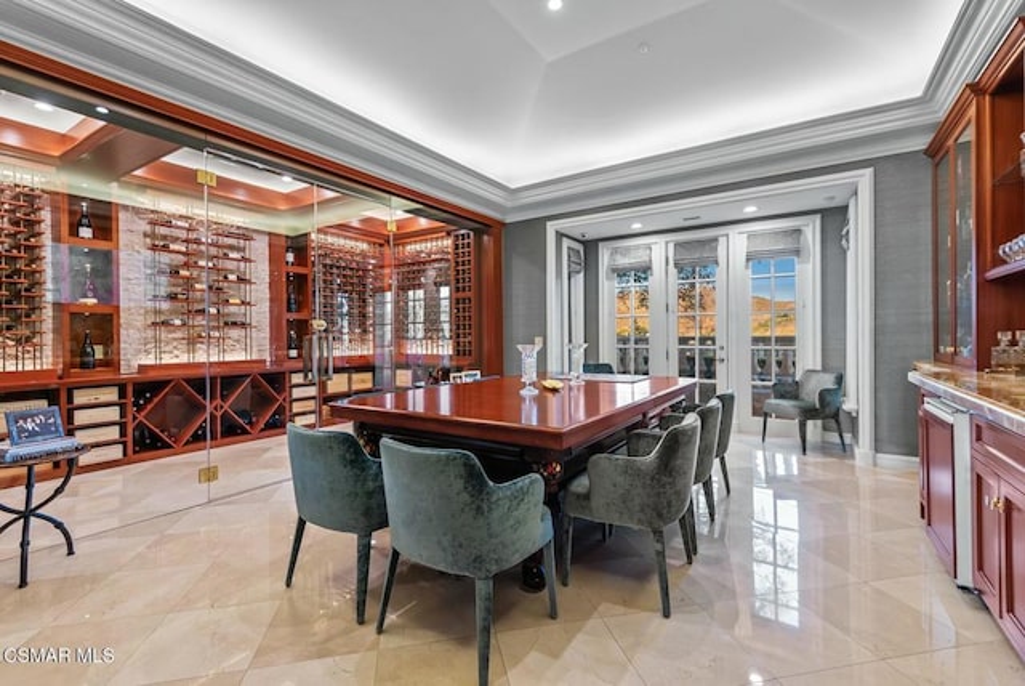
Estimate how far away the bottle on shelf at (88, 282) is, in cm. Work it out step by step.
Opposite edges: (89, 262), (88, 301)
Actual size ≈ 35.6 cm
Size in the image = √((89 - 88)² + (301 - 262)²) = 39 px
Focal length ≈ 470 px
Depth = focal length · actual size / size in the image = 470 · 35.6 / 39 = 429.0 cm
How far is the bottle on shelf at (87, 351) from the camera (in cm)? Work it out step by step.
Opposite edges: (87, 330), (87, 369)
Actual size ≈ 35.9 cm
Size in the image = 369 - 330 = 39 px
Depth = focal length · actual size / size in the image = 470 · 35.9 / 39 = 432.6 cm
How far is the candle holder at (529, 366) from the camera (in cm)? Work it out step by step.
Opposite edges: (529, 343), (532, 396)
Actual size ≈ 31.8 cm
Size in the image = √((532 - 529)² + (396 - 343)²) = 53 px
Depth = focal length · actual size / size in the image = 470 · 31.8 / 53 = 282.0 cm
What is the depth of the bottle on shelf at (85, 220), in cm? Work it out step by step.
Opposite edges: (85, 200), (85, 239)
Actual size ≈ 34.9 cm
Size in the image = 239 - 200 = 39 px
Depth = focal length · actual size / size in the image = 470 · 34.9 / 39 = 420.6 cm
